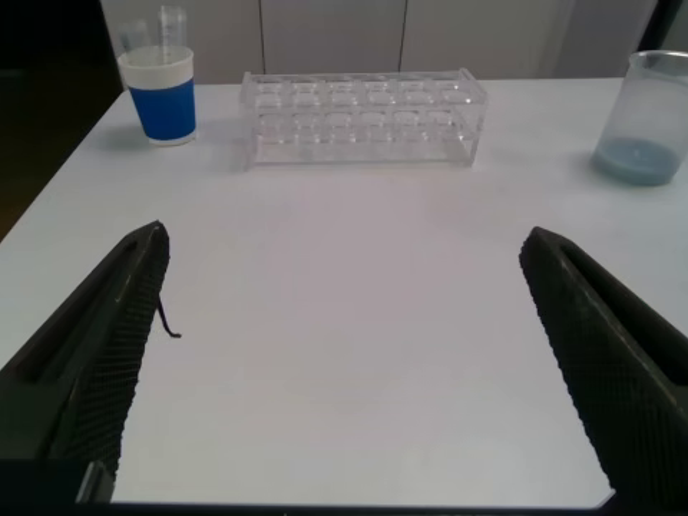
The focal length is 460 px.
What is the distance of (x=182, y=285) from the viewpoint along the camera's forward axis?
1.127 ft

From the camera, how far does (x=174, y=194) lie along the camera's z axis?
1.424 ft

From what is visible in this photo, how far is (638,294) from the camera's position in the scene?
362mm

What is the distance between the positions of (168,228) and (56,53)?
337.0 centimetres

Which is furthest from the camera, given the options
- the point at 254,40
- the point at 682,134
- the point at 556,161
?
the point at 254,40

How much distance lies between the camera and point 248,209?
42.0 centimetres

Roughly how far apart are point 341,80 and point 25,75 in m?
3.076

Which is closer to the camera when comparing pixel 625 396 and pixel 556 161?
pixel 625 396

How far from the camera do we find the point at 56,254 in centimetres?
36.3

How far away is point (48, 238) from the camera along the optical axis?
0.377 m

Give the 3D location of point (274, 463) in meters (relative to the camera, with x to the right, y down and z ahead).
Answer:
(-0.038, 0.111, 0.248)

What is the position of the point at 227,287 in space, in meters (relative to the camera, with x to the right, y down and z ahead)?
(-0.089, 0.022, 0.345)

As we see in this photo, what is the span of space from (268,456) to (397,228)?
22.4 centimetres

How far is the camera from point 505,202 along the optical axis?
17.46 inches

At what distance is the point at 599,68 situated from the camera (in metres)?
1.291

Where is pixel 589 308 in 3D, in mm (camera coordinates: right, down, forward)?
(49, 10, 97)

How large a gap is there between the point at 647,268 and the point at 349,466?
0.287 meters

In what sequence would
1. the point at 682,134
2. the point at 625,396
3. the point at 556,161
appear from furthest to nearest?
1. the point at 556,161
2. the point at 682,134
3. the point at 625,396

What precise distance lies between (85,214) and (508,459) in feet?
1.275

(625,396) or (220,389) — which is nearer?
(625,396)

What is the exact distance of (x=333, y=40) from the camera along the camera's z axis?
1302 mm

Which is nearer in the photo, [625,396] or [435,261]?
[625,396]

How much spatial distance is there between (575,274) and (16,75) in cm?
348.3
